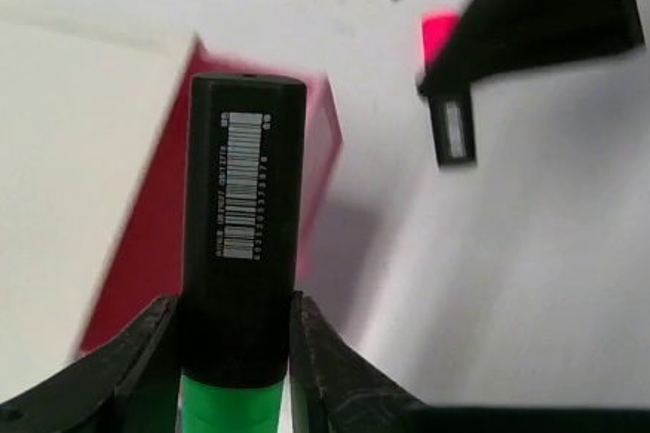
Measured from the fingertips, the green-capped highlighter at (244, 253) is 2.6 cm away.
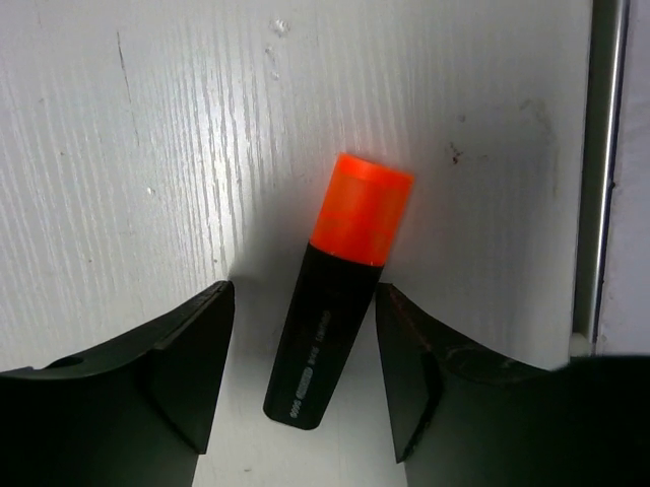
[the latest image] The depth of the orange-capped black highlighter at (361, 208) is 12.9 cm.
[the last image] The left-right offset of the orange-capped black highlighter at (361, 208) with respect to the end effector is 1.9 cm right.
